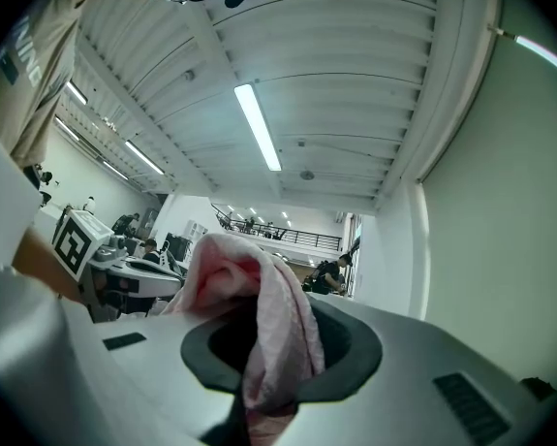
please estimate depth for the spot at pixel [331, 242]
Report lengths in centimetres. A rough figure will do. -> It's 572 cm away.
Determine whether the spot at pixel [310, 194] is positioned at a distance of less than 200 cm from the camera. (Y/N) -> N
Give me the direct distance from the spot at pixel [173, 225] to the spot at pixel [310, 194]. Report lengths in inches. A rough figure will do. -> It's about 165 in.
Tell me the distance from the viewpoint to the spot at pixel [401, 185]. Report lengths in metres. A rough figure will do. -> Looks like 1.57 m.
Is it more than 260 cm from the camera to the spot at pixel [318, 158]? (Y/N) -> N
